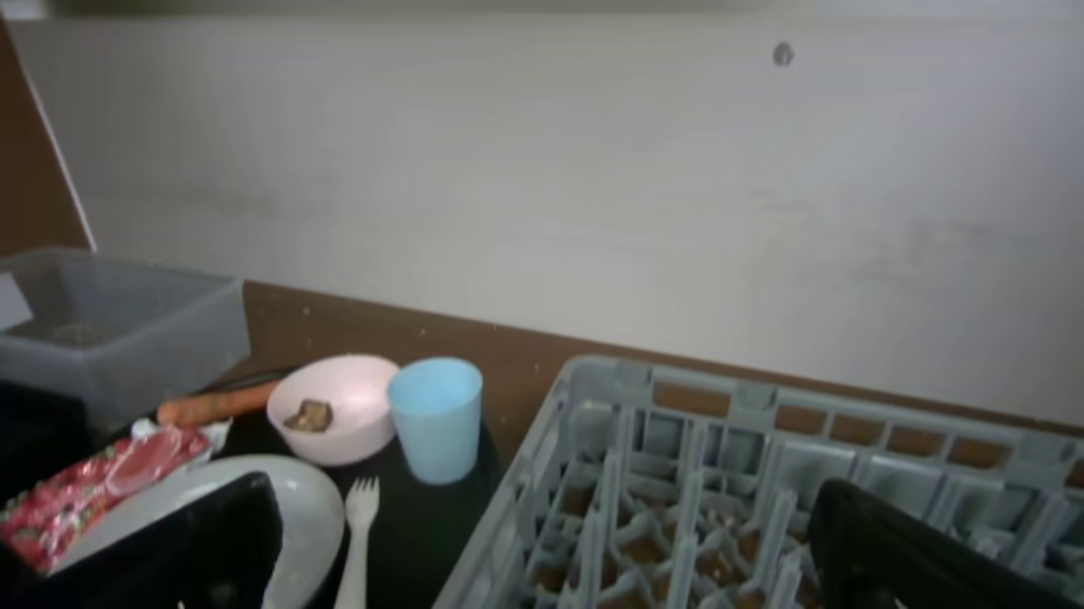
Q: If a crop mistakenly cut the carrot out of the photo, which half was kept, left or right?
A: right
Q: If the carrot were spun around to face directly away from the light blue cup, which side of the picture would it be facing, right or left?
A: left
